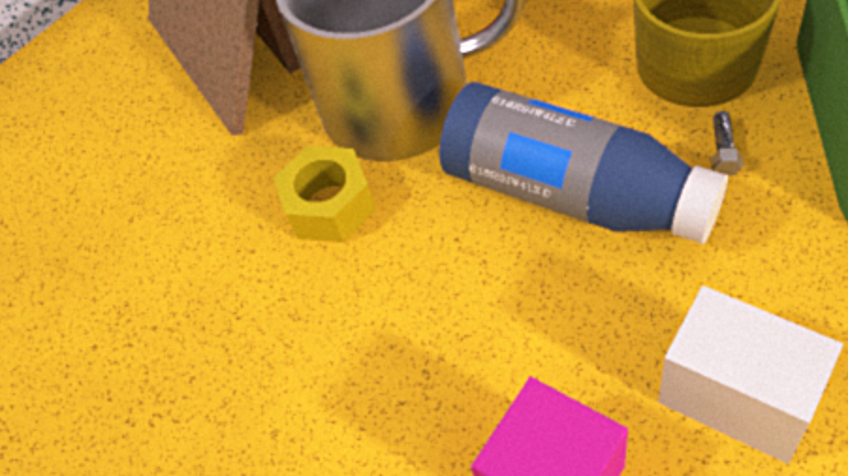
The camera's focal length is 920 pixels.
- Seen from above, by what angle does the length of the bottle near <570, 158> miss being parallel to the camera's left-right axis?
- 29 deg.
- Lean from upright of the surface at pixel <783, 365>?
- 90 deg.
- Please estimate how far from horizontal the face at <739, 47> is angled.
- 86 deg.
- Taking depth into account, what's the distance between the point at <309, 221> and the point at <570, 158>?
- 0.119 m.
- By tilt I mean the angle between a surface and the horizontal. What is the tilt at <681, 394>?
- 90 deg.
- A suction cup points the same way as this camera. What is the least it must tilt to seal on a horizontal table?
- 35 deg.
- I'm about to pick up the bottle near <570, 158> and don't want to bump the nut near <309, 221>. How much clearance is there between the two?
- 0.034 m.
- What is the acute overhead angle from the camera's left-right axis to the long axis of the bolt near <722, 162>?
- 85 deg.
